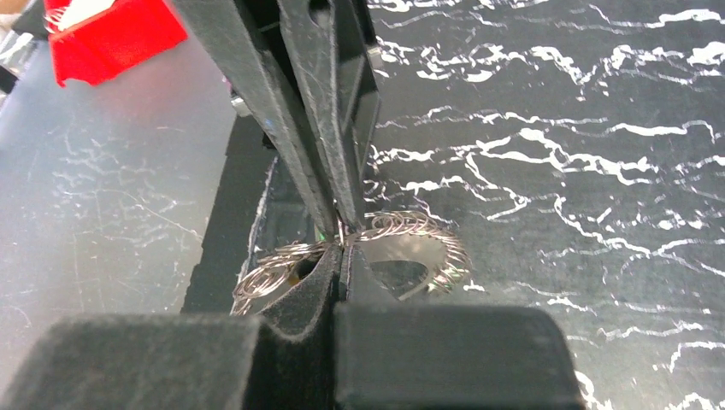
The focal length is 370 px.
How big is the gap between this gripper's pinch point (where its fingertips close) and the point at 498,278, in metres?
0.20

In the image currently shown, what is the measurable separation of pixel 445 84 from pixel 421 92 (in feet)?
0.09

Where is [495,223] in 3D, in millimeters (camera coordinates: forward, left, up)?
(324, -116, -13)

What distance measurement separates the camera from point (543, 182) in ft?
1.09

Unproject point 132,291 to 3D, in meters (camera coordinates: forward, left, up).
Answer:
(0.359, 0.225, -0.081)

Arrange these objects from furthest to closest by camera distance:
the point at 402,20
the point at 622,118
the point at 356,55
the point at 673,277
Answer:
the point at 402,20, the point at 622,118, the point at 673,277, the point at 356,55

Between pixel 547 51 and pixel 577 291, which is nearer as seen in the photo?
pixel 577 291

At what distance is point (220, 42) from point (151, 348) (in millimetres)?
122

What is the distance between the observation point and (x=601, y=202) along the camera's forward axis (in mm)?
315

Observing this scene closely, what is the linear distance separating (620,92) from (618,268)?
0.585 feet

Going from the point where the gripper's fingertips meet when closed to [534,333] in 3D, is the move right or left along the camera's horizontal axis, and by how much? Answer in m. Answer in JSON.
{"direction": "right", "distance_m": 0.023}

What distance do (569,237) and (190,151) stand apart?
396mm

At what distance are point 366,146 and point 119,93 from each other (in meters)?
0.47

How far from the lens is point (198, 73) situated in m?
0.47

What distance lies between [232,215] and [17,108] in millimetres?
407

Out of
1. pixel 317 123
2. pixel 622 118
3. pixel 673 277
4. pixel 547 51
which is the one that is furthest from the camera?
pixel 547 51

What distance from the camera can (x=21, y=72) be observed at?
0.55 metres

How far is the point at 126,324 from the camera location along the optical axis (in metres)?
0.03

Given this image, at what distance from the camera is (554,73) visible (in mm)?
377

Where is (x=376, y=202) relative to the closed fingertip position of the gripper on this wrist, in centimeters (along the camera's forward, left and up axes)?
(20.3, -2.1, 2.3)

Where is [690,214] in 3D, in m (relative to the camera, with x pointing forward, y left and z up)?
(0.298, -0.267, -0.005)

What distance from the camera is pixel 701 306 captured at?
0.27 metres

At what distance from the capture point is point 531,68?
1.261 ft

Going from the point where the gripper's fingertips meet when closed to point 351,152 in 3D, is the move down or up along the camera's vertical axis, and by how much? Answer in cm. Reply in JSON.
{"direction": "up", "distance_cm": 4.0}

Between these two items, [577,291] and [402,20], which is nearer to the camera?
[577,291]

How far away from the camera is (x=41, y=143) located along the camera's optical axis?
1.558 ft
